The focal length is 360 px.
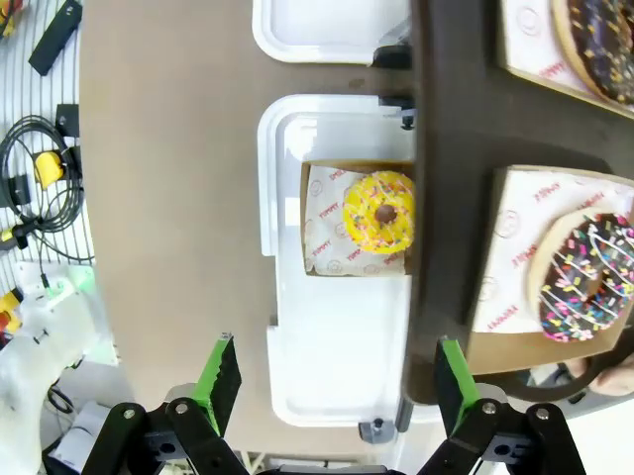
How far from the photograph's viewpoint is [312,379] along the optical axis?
49.2 cm

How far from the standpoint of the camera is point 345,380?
493 mm

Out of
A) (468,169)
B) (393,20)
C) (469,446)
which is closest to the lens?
(469,446)

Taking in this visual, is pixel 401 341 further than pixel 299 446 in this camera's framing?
No

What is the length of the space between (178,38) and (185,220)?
0.224 metres

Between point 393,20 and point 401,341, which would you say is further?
point 401,341

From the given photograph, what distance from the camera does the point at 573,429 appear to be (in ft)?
1.960

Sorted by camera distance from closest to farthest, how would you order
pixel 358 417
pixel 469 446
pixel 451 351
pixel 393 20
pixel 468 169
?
pixel 469 446 → pixel 451 351 → pixel 468 169 → pixel 393 20 → pixel 358 417

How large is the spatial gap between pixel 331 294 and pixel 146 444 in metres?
0.367

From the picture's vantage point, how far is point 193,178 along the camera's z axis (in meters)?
0.408

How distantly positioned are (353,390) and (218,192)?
13.21 inches

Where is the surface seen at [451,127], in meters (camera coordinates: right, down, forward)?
(0.086, -0.076, 0.213)

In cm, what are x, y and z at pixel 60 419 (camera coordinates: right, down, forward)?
(-175.9, 119.2, 180.2)

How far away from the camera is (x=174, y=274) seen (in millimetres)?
451

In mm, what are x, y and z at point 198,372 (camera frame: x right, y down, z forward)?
(-182, 195, 507)

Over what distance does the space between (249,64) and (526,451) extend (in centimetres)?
40.9

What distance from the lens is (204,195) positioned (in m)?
0.415

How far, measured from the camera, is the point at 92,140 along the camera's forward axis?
388 millimetres

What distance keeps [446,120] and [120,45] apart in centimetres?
39.1

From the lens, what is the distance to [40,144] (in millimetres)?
518

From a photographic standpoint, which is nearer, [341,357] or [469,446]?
[469,446]

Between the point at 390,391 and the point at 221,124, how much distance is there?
43.5 centimetres

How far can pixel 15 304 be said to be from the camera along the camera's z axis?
0.604 m
